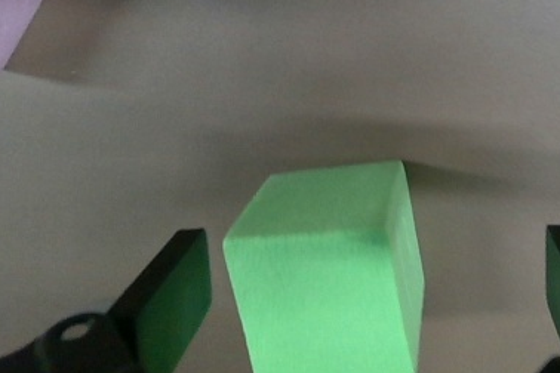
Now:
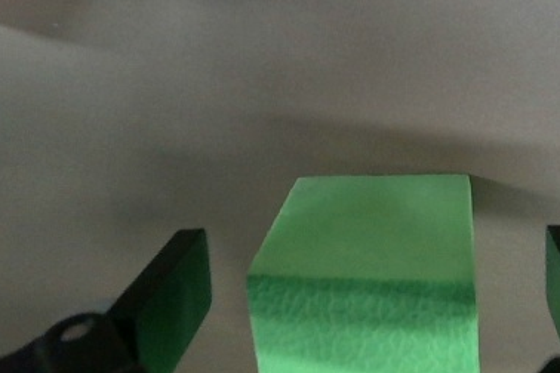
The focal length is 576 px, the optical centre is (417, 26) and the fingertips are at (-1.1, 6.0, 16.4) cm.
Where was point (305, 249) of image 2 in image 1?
[267, 223]
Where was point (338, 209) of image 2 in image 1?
[297, 193]
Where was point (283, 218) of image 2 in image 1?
[254, 203]
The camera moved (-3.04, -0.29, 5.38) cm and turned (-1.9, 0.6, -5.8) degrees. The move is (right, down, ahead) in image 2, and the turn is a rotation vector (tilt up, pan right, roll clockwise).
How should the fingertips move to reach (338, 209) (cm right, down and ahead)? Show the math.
Match in image 1: (297, 193)
Lens distortion: small
Without the rotation = (297, 193) rotated by (1.9, -0.6, 5.8) degrees = (277, 160)
Disparity in x = 277 − 338 = -61 px
Pixels from centre = 277 − 417 = -140 px
Depth = (focal length × move right − pixels from centre × move ahead) ÷ disparity = (576 × (-3.04) − (-140) × 5.38) ÷ (-61) = (-1751.04 − (-753.2)) ÷ (-61) = -997.84 ÷ (-61) = 16.4 cm
Right of the camera = (x − centre x) × depth ÷ focal length = (338 − 417) × 16.4 ÷ 576 = -2.2 cm
Down from the camera = (y − centre y) × depth ÷ focal length = (209 − 26) × 16.4 ÷ 576 = 5.2 cm
From the fingertips = (right, down, depth) − fingertips = (-2.2, 5.2, 16.4) − (-1.1, 6.0, 16.4) = (-1.1, -0.8, 0.0) cm
Between the fingers? yes
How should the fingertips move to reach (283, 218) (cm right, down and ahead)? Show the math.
Match in image 1: (254, 203)
Lens distortion: small
Without the rotation = (254, 203) rotated by (1.9, -0.6, 5.8) degrees = (233, 165)
Disparity in y = 165 − 218 = -53 px
Pixels from centre = 165 − 26 = 139 px
Depth = (focal length × move down − pixels from centre × move ahead) ÷ disparity = (576 × (-0.29) − 139 × 5.38) ÷ (-53) = (-167.04 − 747.82) ÷ (-53) = -914.86 ÷ (-53) = 17.3 cm
Right of the camera = (x − centre x) × depth ÷ focal length = (283 − 417) × 17.3 ÷ 576 = -4.0 cm
Down from the camera = (y − centre y) × depth ÷ focal length = (218 − 26) × 17.3 ÷ 576 = 5.8 cm
From the fingertips = (right, down, depth) − fingertips = (-4.0, 5.8, 17.3) − (-1.1, 6.0, 16.4) = (-2.9, -0.2, 0.9) cm
Between the fingers? maybe
